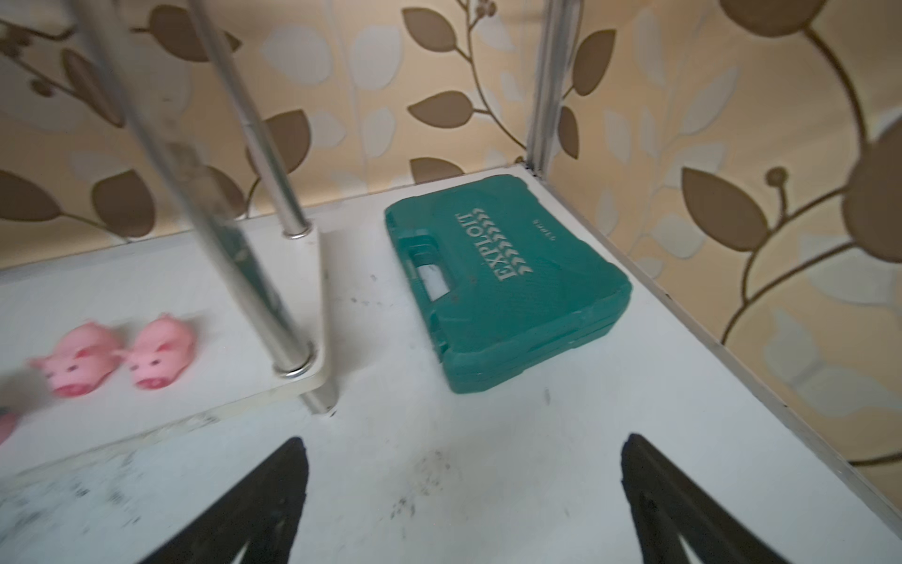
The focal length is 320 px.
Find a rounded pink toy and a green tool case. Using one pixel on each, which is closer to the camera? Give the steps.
Rounded pink toy: pixel (161, 355), depth ≈ 23.4 cm
Green tool case: pixel (537, 296), depth ≈ 28.8 cm
Comparison: 23.4 < 28.8
Closer: rounded pink toy
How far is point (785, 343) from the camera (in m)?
0.30
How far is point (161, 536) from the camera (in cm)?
22.5
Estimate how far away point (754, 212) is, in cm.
30.7
